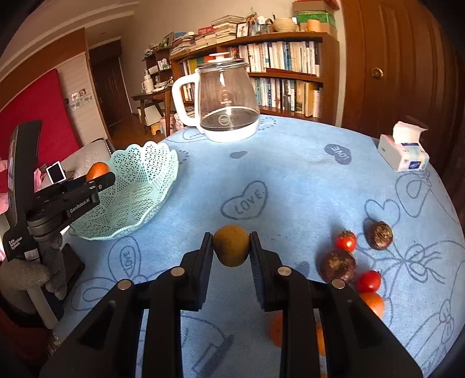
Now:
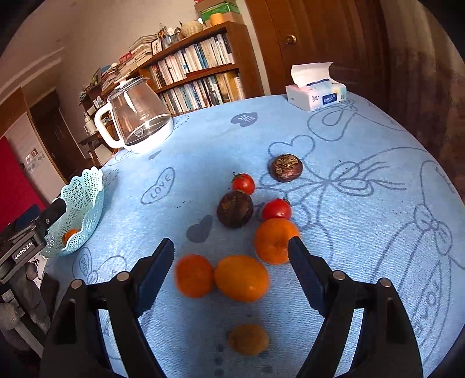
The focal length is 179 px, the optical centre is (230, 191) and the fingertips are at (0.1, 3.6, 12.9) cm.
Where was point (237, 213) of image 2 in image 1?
[342, 275]
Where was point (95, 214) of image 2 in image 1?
[158, 203]
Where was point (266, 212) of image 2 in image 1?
[364, 281]
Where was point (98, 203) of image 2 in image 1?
[164, 191]
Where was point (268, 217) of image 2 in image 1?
[366, 289]
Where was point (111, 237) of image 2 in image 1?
[173, 242]
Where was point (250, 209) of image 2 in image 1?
[353, 274]
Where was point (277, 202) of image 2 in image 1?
[374, 275]
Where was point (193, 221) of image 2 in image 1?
[289, 263]
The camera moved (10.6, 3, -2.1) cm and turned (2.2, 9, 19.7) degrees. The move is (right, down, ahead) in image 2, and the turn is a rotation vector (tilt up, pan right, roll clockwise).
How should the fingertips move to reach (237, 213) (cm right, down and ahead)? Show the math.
In image 1: (342, 275)
Lens distortion: too large to triangulate
Depth ≈ 17.4 cm
Right of the camera = (x − centre x) × depth ÷ focal length = (237 − 230) × 17.4 ÷ 179 = 0.7 cm
Down from the camera = (y − centre y) × depth ÷ focal length = (213 − 191) × 17.4 ÷ 179 = 2.1 cm
From the fingertips = (right, down, depth) − fingertips = (0.7, 2.1, 17.4) − (0.1, 3.6, 12.9) = (0.6, -1.5, 4.5) cm
Is that point where the fingertips would close? no
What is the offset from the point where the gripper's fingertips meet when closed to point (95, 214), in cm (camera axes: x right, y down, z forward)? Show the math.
In image 1: (158, 203)
Lens distortion: too large to triangulate
Depth ≈ 22.5 cm
Right of the camera ≈ -21.6 cm
Down from the camera ≈ 3.7 cm
From the fingertips = (right, down, depth) − fingertips = (-21.6, 3.7, 22.5) − (0.1, 3.6, 12.9) = (-21.7, 0.1, 9.6) cm
Is that point where the fingertips would close? no
